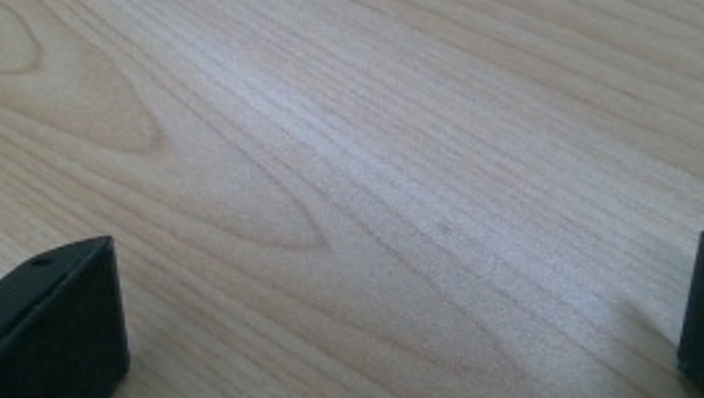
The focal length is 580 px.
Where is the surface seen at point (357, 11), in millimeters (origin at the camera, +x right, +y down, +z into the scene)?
(1, -43, 134)

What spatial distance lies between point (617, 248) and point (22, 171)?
116 mm

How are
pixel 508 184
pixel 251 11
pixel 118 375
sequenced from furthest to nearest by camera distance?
1. pixel 251 11
2. pixel 508 184
3. pixel 118 375

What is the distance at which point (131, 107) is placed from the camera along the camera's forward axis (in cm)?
12.1

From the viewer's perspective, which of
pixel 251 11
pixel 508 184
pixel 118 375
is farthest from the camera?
pixel 251 11

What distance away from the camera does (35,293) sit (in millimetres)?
66

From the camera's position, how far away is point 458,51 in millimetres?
129

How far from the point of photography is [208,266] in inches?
4.10

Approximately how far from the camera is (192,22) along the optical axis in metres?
0.133

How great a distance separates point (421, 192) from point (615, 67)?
54mm

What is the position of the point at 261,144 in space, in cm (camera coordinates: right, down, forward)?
(-1.8, -1.1, 11.7)

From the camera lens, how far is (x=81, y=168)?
11.4 cm

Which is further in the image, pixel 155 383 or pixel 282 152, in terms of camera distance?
pixel 282 152

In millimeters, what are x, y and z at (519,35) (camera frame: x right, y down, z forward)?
(38, -37, 131)

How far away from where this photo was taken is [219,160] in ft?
0.377

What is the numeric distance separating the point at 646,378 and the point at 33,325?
0.092m

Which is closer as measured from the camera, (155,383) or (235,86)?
(155,383)

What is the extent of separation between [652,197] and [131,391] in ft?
0.332

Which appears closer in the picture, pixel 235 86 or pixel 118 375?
pixel 118 375

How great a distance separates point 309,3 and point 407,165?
49 mm

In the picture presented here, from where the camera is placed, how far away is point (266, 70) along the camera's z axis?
126 mm

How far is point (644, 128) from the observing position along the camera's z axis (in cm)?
11.9
